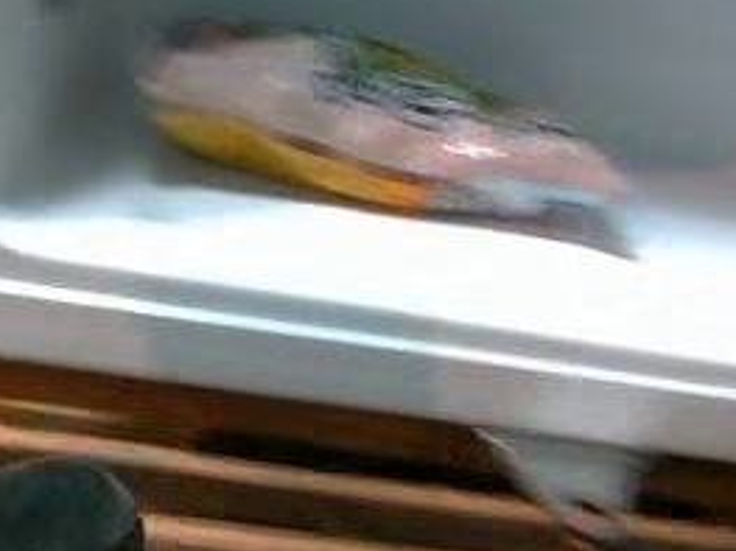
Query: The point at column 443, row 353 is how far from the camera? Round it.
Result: ~0.32 metres
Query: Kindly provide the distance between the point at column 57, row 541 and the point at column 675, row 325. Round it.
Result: ~0.28 metres
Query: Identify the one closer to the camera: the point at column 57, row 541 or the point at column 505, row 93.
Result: The point at column 57, row 541
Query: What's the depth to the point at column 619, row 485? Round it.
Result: ~0.33 metres
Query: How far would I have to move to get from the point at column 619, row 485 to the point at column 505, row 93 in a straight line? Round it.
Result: ~0.22 metres
